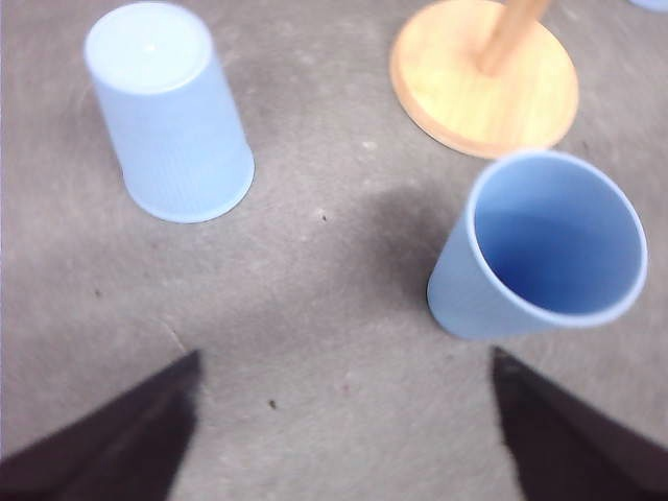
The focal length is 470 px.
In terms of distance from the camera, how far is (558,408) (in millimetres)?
94

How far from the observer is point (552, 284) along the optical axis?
274mm

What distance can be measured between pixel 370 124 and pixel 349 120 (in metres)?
0.016

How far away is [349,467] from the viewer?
0.870 ft

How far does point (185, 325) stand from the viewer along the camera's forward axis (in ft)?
0.932

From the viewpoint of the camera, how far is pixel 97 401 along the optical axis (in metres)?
0.262

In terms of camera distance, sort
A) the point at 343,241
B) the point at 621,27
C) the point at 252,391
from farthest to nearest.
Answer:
the point at 621,27
the point at 343,241
the point at 252,391

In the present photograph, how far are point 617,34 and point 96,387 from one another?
497 millimetres

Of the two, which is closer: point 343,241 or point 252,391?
point 252,391

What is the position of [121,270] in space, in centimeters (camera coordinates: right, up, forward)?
(-13.8, -1.3, 29.2)

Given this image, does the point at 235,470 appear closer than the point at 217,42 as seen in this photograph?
Yes

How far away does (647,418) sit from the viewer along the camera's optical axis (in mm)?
299

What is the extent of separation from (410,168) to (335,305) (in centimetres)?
11.9

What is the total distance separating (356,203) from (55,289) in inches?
7.62

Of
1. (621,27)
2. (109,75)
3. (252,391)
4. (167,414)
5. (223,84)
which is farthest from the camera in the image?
(621,27)

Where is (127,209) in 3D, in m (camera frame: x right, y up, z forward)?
(-0.142, 0.026, 0.308)

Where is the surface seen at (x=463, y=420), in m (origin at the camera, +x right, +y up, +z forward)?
(0.069, -0.101, 0.283)

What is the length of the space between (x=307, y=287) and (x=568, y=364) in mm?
174

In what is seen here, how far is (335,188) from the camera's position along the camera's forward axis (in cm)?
33.3

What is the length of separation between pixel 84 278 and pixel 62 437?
0.762ft

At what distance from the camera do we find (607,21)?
435 millimetres

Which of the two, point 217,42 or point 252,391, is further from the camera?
point 217,42

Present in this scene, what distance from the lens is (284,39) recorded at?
14.90 inches
